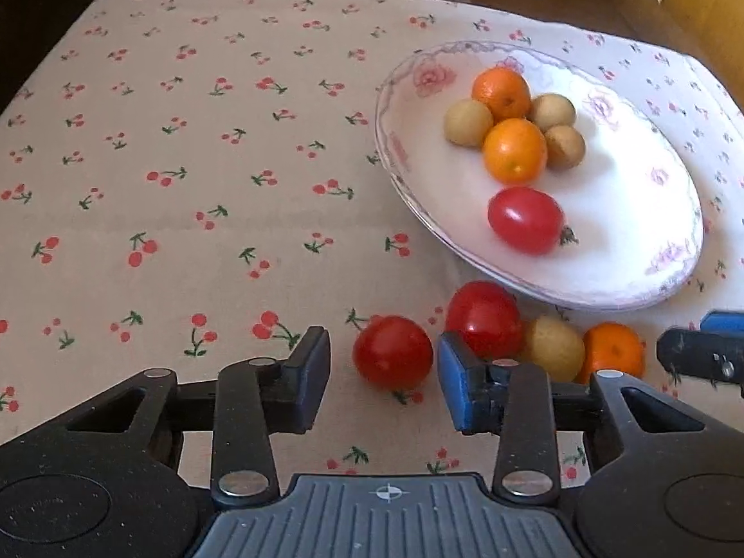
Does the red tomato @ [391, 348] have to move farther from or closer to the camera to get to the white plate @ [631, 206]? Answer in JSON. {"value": "farther"}
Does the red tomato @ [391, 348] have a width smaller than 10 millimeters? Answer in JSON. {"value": false}
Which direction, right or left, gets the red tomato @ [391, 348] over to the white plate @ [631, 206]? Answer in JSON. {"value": "right"}
